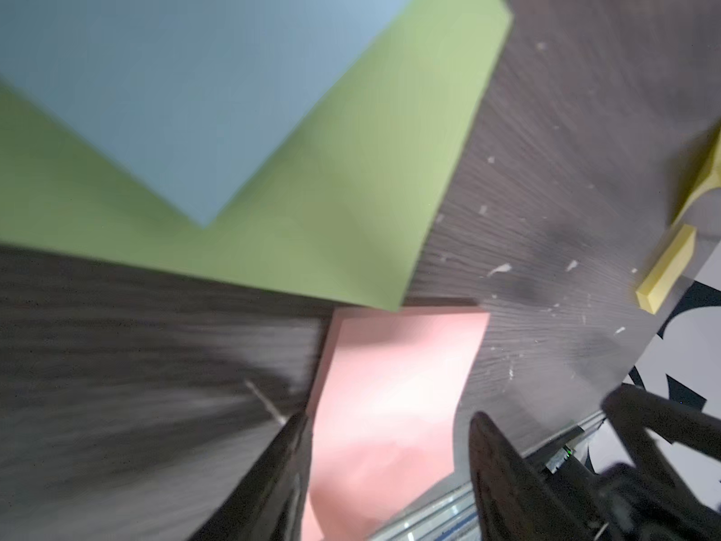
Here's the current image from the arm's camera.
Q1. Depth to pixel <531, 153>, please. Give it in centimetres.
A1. 10.7 cm

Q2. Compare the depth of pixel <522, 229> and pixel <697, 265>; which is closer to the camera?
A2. Pixel <522, 229>

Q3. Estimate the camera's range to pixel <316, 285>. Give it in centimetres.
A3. 6.9 cm

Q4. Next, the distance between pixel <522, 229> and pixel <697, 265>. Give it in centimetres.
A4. 55.0 cm

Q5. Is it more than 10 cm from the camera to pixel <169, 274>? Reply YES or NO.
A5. NO

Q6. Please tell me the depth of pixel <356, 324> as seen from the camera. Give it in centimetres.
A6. 9.4 cm

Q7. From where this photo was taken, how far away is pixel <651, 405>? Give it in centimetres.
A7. 11.4 cm

